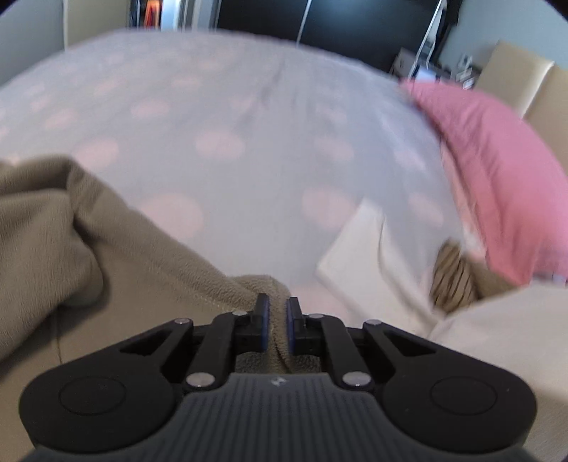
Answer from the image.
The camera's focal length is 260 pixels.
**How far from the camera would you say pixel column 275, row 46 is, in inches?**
33.6 in, roughly.

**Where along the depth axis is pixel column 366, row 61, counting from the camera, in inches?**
Its depth is about 65.1 in.

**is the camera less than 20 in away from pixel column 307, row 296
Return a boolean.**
True

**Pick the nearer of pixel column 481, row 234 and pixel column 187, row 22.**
It looks like pixel column 481, row 234 is nearer.

